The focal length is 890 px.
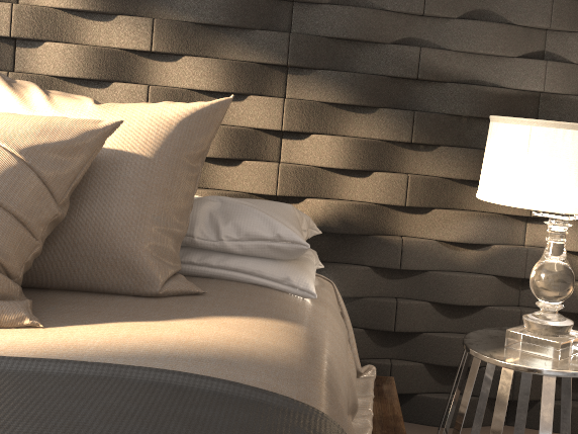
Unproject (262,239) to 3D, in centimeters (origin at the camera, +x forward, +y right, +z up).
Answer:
(234, -7, -6)

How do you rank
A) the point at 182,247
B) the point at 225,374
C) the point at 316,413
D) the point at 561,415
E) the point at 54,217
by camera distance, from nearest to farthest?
1. the point at 316,413
2. the point at 225,374
3. the point at 54,217
4. the point at 182,247
5. the point at 561,415

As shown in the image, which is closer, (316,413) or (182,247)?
(316,413)

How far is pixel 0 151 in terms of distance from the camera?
6.17 ft

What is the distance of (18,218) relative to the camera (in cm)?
186

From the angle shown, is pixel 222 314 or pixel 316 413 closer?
pixel 316 413

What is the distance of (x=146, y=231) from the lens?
2.09 m

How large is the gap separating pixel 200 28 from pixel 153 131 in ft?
2.22

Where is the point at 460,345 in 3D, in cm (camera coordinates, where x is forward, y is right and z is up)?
(280, 54, -41)

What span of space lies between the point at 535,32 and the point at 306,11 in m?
0.72

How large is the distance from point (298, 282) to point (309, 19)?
0.87 metres

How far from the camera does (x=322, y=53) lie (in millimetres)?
2725

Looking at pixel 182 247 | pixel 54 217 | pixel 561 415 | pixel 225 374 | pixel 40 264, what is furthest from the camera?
pixel 561 415

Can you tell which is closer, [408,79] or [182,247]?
[182,247]

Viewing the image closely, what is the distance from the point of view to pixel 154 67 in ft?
9.12

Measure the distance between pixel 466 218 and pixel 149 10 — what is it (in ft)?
3.78

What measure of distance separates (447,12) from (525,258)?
0.81 meters

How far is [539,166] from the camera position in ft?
7.09

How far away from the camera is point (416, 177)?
9.00 ft

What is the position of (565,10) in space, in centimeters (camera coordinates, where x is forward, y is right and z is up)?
(266, 86, 64)

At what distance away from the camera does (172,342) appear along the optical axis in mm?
1746

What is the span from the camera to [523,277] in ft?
9.07

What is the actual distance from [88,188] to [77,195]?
0.03 meters
